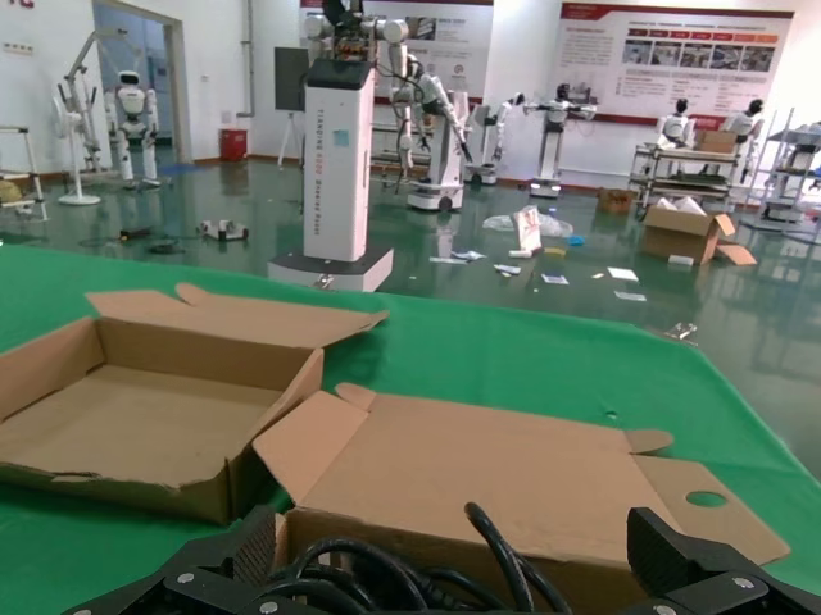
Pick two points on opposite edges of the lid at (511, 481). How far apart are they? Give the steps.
Actual size ≈ 34.6 cm
Opposite edges: (254, 443), (755, 518)
Size in pixels = √((755 − 254)² + (518 − 443)²) = 507 px
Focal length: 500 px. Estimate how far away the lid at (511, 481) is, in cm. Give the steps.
Depth = focal length × actual size / size in pixels = 500 × 34.6 / 507 = 34.1 cm
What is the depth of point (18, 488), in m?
0.351
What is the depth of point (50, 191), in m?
4.986
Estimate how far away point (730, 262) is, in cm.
445.7
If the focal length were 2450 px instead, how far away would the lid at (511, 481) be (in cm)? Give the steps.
Depth = focal length × actual size / size in pixels = 2450 × 34.6 / 507 = 167.2 cm
